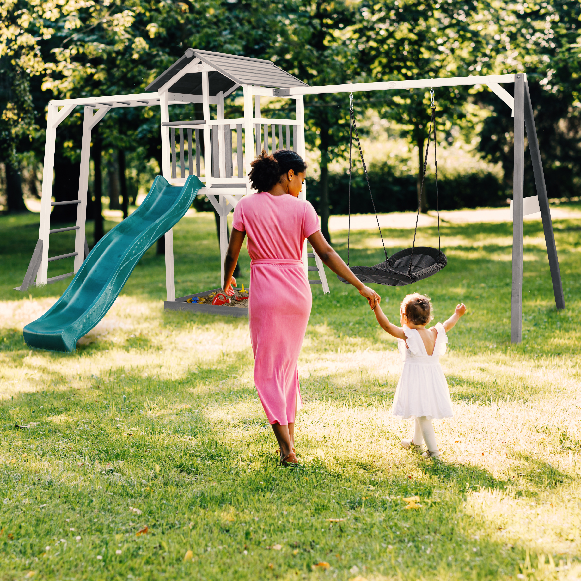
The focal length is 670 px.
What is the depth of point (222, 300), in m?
9.711
